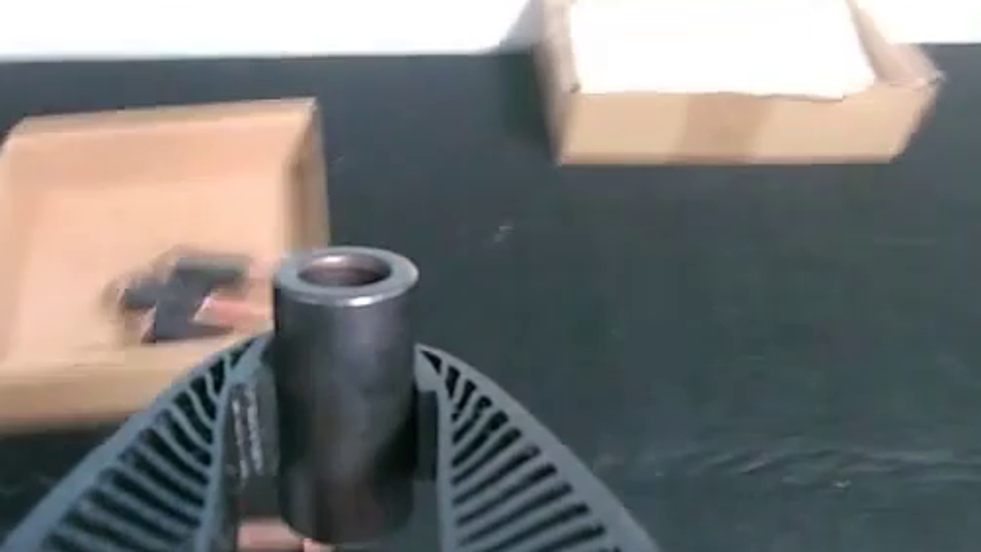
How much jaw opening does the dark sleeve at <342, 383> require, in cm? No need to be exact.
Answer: Approximately 2 centimeters.
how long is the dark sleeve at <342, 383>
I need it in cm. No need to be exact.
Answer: Approximately 4 centimeters.
